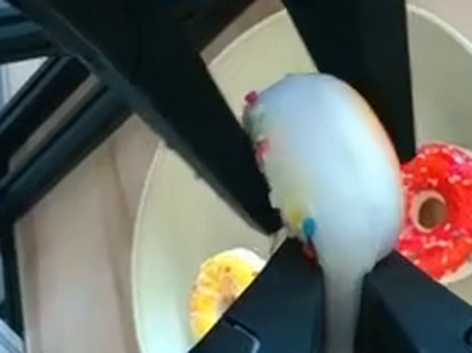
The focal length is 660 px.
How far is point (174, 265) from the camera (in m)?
0.313
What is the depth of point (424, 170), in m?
0.230
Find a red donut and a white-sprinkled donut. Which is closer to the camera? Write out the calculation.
Red donut: pixel (450, 234), depth: about 21.8 cm
White-sprinkled donut: pixel (323, 150), depth: about 10.2 cm
Depths: 10.2 < 21.8
Answer: white-sprinkled donut
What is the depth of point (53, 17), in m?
0.092
